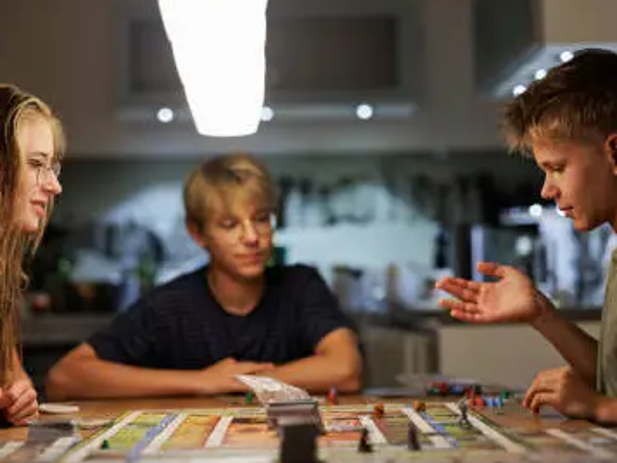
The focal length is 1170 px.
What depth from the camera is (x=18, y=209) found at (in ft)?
6.22

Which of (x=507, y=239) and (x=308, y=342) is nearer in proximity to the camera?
(x=308, y=342)

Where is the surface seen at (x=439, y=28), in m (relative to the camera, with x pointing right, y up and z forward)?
(0.52, 0.80, 4.64)

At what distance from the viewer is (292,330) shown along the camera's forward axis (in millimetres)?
2613

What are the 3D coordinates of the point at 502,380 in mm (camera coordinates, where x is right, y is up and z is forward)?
(649, -501, 3927)

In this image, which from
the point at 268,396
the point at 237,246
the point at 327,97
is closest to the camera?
the point at 268,396

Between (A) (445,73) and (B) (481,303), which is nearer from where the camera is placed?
(B) (481,303)

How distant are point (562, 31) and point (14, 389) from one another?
2567mm

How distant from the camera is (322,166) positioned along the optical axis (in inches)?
191

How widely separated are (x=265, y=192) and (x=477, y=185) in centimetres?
229

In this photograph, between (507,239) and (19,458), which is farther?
(507,239)

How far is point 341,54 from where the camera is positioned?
4460 mm

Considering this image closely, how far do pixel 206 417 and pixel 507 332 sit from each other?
7.53ft

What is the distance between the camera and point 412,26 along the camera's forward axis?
460 centimetres

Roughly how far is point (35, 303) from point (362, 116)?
1.47 meters

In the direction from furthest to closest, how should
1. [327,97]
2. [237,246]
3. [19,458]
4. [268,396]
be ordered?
[327,97]
[237,246]
[268,396]
[19,458]

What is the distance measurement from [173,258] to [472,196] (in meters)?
1.25

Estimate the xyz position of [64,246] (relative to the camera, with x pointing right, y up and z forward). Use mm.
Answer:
(-1000, -60, 4806)

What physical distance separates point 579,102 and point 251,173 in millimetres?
1015

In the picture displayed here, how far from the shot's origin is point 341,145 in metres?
4.66

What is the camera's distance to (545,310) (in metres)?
1.90

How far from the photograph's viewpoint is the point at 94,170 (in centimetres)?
482

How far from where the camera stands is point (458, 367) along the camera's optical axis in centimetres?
388
